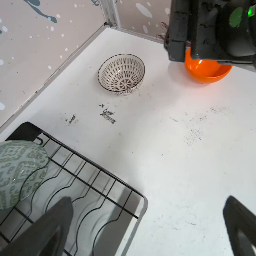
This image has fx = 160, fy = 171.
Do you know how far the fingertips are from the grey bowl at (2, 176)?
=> 34.1 centimeters in a straight line.
